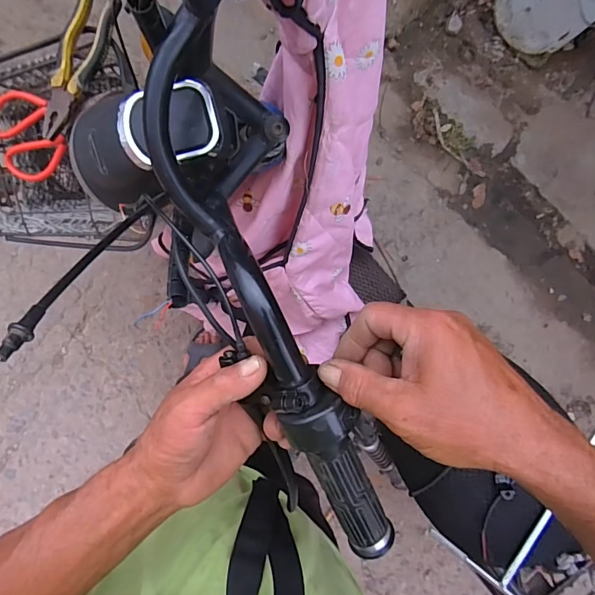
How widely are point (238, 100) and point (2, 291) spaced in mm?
1155

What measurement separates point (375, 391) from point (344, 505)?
10.9 centimetres

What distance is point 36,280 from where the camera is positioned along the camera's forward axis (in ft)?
4.01

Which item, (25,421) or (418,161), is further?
(418,161)

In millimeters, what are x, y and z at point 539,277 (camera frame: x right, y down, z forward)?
(803, -69, 1500)

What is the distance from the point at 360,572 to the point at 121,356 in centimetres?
99.6

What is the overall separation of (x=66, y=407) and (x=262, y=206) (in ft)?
3.32

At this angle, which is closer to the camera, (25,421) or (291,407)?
(291,407)

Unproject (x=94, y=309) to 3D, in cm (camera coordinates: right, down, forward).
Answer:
(-60.6, 3.4, 125.7)

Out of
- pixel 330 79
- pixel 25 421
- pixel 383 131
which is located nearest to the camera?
pixel 330 79

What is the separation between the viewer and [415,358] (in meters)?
0.26

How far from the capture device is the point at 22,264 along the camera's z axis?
1.22m

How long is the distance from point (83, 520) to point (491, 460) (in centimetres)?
26.5

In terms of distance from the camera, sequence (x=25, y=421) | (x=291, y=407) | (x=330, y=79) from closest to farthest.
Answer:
(x=291, y=407)
(x=330, y=79)
(x=25, y=421)

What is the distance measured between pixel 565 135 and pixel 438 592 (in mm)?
1582

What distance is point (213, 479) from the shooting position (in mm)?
324

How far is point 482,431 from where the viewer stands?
238mm

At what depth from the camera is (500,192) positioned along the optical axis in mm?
1493

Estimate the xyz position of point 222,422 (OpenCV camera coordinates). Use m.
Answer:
(-0.059, 0.096, 0.339)

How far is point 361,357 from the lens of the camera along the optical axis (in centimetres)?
30.4

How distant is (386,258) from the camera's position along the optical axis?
4.636 ft

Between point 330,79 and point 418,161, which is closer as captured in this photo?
point 330,79

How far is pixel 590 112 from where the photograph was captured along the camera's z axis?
153.3 cm
